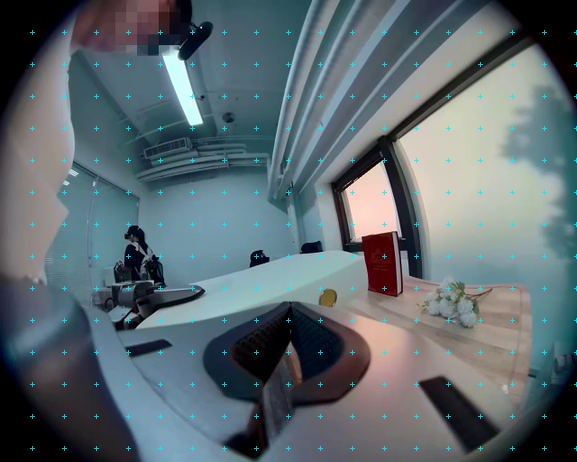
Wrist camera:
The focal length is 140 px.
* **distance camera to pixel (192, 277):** 209 cm.
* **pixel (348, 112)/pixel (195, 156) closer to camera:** Pixel (348, 112).
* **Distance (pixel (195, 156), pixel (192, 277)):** 216 cm.
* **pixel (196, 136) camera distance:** 192 cm.
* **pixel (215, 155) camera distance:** 204 cm.
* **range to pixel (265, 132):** 225 cm.
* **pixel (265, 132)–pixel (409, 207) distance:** 261 cm.
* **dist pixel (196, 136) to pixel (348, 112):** 258 cm.
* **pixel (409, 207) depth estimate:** 78 cm.
